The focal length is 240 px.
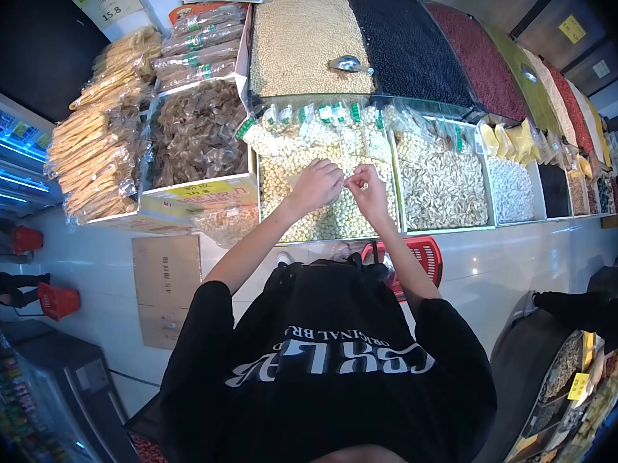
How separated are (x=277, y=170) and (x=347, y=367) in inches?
22.86

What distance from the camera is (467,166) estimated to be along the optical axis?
2.398ft

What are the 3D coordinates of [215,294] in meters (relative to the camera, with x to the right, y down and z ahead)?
(-0.146, 0.100, 0.345)

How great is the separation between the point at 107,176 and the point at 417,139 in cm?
97.8

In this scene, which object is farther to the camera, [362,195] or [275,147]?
[275,147]

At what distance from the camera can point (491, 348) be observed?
1706 mm

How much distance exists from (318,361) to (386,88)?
2.434ft

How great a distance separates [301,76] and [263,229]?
0.518 m

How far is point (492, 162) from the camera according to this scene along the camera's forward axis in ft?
2.498

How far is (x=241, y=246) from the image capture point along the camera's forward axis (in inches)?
15.76

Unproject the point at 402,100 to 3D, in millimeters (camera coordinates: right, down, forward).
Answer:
(307, -425, 644)

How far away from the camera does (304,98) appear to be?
0.625 metres

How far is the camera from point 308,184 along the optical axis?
0.442 metres

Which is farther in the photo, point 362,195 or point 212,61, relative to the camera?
point 212,61

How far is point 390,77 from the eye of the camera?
2.004 ft

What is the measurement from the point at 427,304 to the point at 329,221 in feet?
1.209

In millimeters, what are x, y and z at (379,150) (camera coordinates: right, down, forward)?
(205, -233, 634)

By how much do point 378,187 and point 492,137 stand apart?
0.747 m

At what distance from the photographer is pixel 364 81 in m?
0.635

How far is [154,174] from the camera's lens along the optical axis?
68.4 cm
